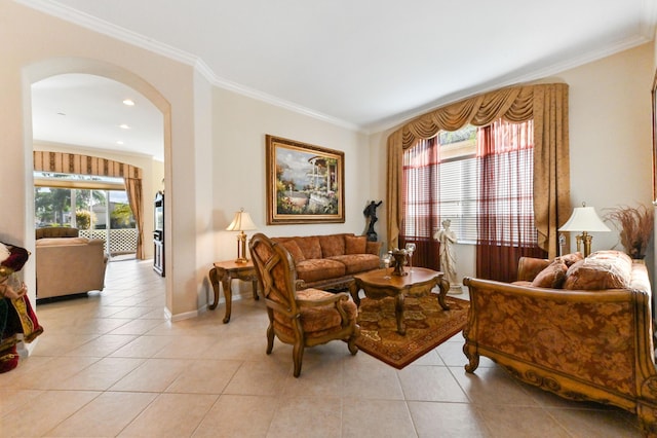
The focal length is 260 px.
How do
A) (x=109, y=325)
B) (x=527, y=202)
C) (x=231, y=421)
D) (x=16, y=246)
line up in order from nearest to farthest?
(x=231, y=421)
(x=16, y=246)
(x=109, y=325)
(x=527, y=202)

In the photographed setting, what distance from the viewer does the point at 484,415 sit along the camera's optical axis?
62.3 inches

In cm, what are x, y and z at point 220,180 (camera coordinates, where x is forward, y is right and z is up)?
(371, -156, 55)

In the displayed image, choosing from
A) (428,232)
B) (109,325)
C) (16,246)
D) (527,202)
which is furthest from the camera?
(428,232)

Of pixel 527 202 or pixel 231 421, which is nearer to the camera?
pixel 231 421

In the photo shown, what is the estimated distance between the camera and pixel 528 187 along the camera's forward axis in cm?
365

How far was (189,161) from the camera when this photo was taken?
10.4 feet

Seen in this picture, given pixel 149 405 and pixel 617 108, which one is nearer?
pixel 149 405

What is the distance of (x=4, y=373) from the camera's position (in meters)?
2.00

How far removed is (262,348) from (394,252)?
1.87 m

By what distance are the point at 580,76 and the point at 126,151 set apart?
965 cm

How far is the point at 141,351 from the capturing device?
237 centimetres

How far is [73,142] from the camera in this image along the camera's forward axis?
20.5 ft

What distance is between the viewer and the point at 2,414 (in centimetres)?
157

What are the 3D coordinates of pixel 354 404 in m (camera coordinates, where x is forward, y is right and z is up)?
(1.68, 0.17, -1.21)

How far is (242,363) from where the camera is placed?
2.17 metres

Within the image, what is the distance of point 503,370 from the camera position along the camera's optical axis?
2.05 metres

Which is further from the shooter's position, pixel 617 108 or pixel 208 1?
pixel 617 108

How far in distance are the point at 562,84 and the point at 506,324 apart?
339 centimetres

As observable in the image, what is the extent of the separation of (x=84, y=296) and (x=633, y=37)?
7.95 m

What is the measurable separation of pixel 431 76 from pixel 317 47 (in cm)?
172

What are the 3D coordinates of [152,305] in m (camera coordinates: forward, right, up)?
(3.59, -2.45, -1.21)

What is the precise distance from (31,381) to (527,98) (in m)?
5.92
